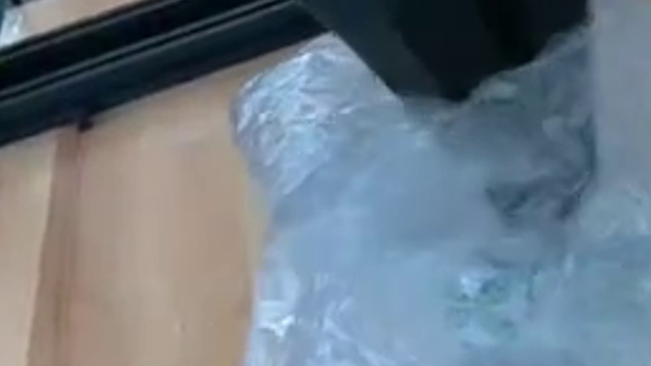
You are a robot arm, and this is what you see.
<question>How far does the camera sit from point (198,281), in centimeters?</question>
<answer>32.6</answer>
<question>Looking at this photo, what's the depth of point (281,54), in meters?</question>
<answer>0.453</answer>
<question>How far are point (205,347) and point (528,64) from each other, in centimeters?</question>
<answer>20.9</answer>
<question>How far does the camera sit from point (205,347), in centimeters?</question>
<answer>29.5</answer>
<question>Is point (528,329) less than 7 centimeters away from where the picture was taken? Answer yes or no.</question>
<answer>no</answer>
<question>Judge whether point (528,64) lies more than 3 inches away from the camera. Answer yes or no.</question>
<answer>yes</answer>
